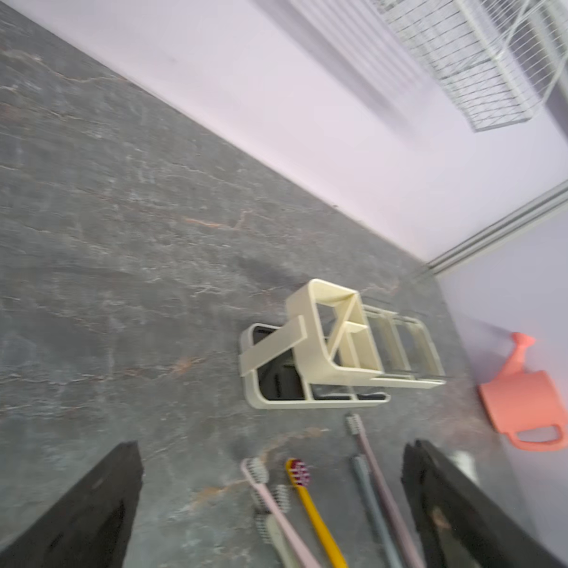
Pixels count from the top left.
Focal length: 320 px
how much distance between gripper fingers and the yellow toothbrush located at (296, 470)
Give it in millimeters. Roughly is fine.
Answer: 239
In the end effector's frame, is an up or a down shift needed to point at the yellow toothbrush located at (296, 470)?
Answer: down
